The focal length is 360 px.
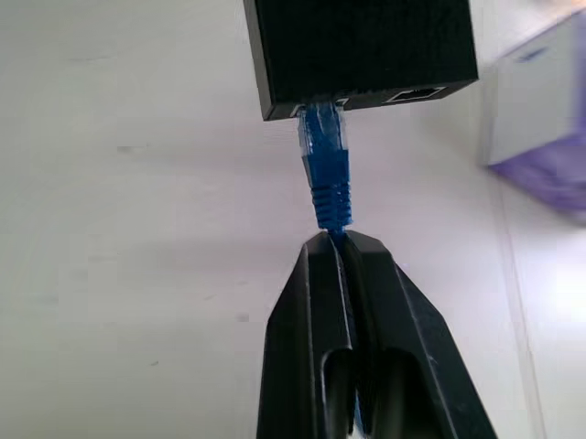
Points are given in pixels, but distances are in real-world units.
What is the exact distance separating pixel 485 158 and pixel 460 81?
19.5cm

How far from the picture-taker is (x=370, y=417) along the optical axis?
0.210ft

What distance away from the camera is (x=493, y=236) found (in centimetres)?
24.1

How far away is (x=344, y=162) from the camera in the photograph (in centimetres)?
9.2

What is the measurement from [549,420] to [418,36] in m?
0.261

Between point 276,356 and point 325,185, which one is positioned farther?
point 325,185

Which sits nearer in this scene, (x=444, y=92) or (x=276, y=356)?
(x=276, y=356)

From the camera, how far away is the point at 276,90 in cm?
7.7

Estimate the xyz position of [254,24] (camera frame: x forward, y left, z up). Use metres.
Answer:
(0.077, 0.007, 0.042)

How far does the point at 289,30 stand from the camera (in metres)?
0.076

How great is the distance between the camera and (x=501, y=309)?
23.0cm

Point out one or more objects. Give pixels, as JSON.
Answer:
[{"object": "blue cable", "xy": [326, 174]}]

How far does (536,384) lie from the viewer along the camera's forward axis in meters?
0.228

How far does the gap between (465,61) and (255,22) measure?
4.8 centimetres

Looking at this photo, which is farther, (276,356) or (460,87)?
(460,87)

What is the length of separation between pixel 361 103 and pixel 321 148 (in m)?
0.015

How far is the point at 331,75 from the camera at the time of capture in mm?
79

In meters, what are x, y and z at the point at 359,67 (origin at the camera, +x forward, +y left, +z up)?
(0.079, -0.016, 0.033)
